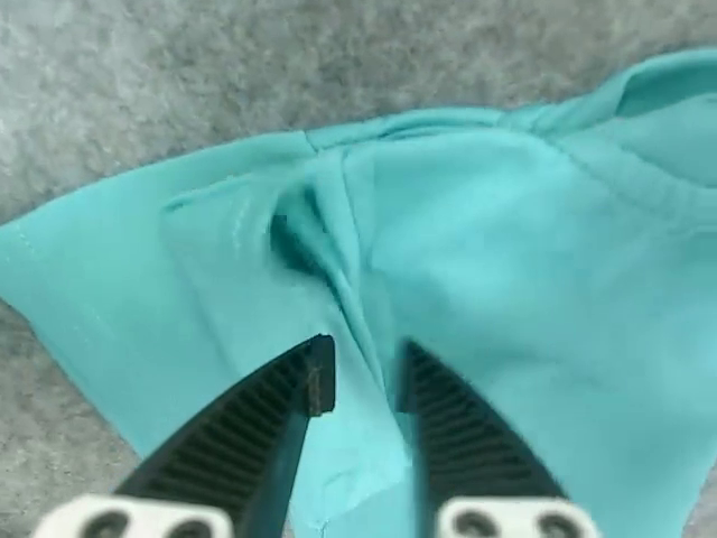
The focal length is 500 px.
- I'd like the distance from the camera to the teal shirt at 505,246. Answer in inches.
- 5.2 inches
- When you look at this picture and think about how far things are from the camera, which would you say is nearer, the spot at 160,275 or the spot at 364,19?
- The spot at 364,19
- How far is the spot at 381,332 from where the picture was taken in inches?
- 5.7 inches
- Find the depth of the spot at 522,466. Answer in inches.
- 3.4 inches
- So how far away from us is the spot at 443,84 in this picture in inches?
- 4.9 inches
- Is the spot at 420,50 in excess of 2.4 inches from the lens? (Y/N)
- Y
- How far does the spot at 608,118 lie from the point of view of this shot in inches?
- 4.7 inches
